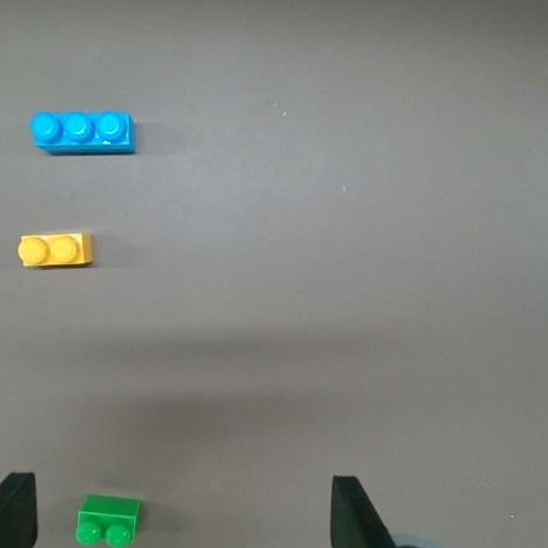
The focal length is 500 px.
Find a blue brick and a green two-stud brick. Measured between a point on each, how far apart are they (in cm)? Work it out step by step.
Blue brick: at (61, 133), depth: about 48.9 cm
Green two-stud brick: at (108, 517), depth: about 53.6 cm
Offset in the image plane: about 40.0 cm
Depth offset = 53.6 - 48.9 = 4.7 cm
Distance = sqrt(offset in the image plane^2 + depth offset^2) = sqrt(40.0^2 + 4.7^2) = 40.3 cm
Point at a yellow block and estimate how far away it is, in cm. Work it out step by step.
Location: (57, 249)
Opposite edges: (18, 252), (90, 248)
Size in pixels = sqrt((90 - 18)^2 + (252 - 248)^2) = 72 px
Actual size: about 7.0 cm
Distance from the camera = focal length * actual size / size in pixels = 500 * 7.0 / 72 = 48.6 cm
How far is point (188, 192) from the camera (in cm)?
53.8
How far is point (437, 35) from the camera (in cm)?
52.4
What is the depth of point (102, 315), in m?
0.551
